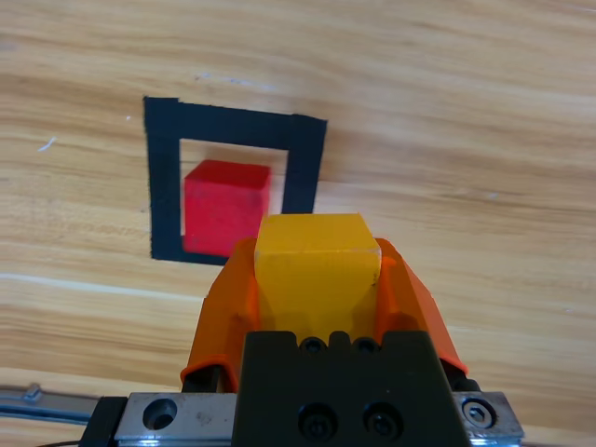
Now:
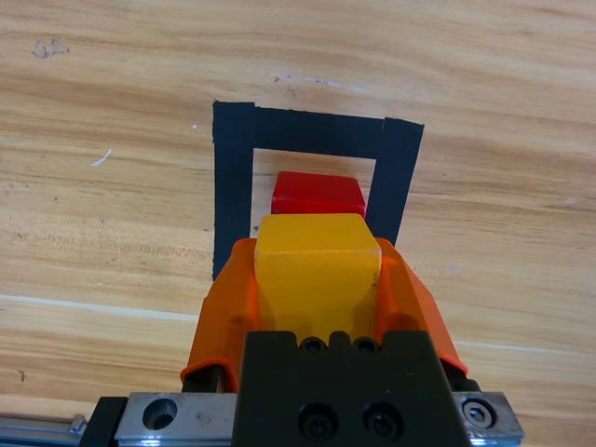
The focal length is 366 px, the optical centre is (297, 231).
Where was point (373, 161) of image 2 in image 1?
[286, 152]
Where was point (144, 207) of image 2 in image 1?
[87, 189]
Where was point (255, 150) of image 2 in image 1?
[181, 140]
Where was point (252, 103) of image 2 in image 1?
[177, 99]
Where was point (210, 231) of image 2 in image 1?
[146, 212]
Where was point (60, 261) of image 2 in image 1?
[13, 237]
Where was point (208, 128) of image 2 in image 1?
[139, 119]
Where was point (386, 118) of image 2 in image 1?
[294, 114]
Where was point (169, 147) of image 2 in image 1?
[105, 136]
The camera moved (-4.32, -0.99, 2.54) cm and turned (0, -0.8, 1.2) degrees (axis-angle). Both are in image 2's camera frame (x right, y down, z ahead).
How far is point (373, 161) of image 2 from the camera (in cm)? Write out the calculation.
Same point in image 1: (286, 152)
Lens distortion: small
With the camera's turn undone = (286, 152) rotated by (0, 0.8, -1.2) degrees = (289, 152)
Disparity in x = 289 - 373 = -84 px
Pixels from centre = 289 - 297 = -8 px
Depth = (focal length * move right - pixels from centre * move ahead) / disparity = (366 * (-4.32) - (-8) * 2.54) / (-84) = (-1581.12 - (-20.32)) / (-84) = -1560.8 / (-84) = 18.6 cm
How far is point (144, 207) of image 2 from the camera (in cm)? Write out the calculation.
Same point in image 1: (87, 189)
Lens distortion: small
With the camera's turn undone = (87, 189) rotated by (0, 0.8, -1.2) degrees = (93, 194)
Disparity in x = 93 - 144 = -51 px
Pixels from centre = 93 - 297 = -204 px
Depth = (focal length * move right - pixels from centre * move ahead) / disparity = (366 * (-4.32) - (-204) * 2.54) / (-51) = (-1581.12 - (-518.16)) / (-51) = -1062.96 / (-51) = 20.8 cm
